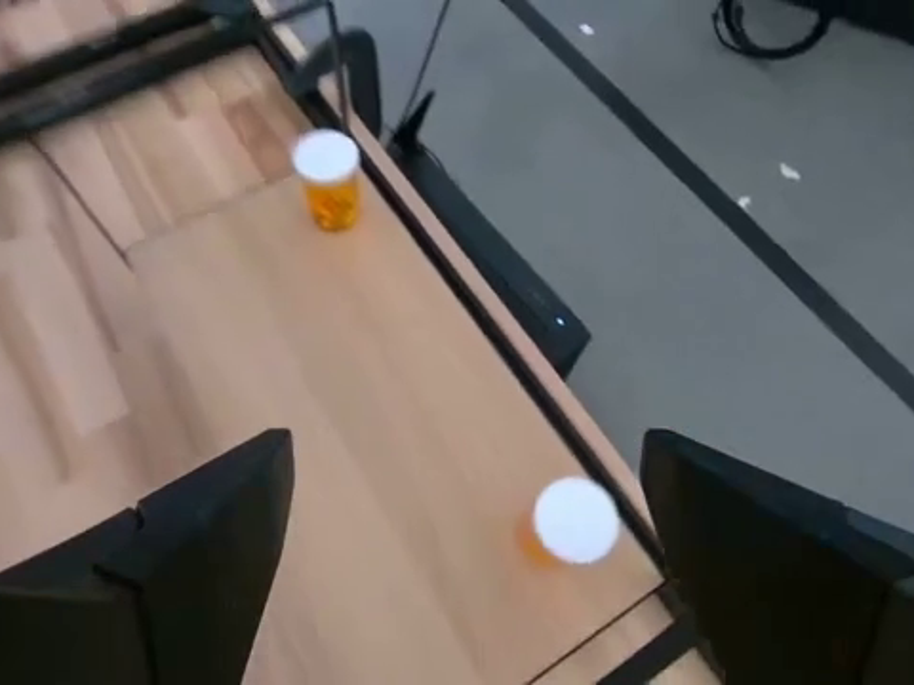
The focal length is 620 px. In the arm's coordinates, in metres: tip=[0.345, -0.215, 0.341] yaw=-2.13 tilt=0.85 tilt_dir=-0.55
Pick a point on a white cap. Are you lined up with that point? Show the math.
White cap: pixel (576, 507)
Going straight down, the gripper lands at: (437, 610)
Offset right in the image ≈ 0.073 m
Offset up in the image ≈ 0.044 m
Image right, in the arm's axes = (cos(yaw), sin(yaw)) = (cos(-2.13), sin(-2.13)) = (-0.531, -0.848)
Image up, in the arm's axes = (-sin(yaw), cos(yaw)) = (0.848, -0.531)
Move = offset right × image right + offset up × image up = 0.073 × (-0.531, -0.848) + 0.044 × (0.848, -0.531) = (-0.001, -0.085) m
New position = tip + move = (0.345, -0.215) + (-0.001, -0.085) = (0.344, -0.300) m
Distance to move = √((-0.001)² + (-0.085)²) = 0.085 m
Lined up (within 0.02 m)? 0.085 ≥ 0.02, so no
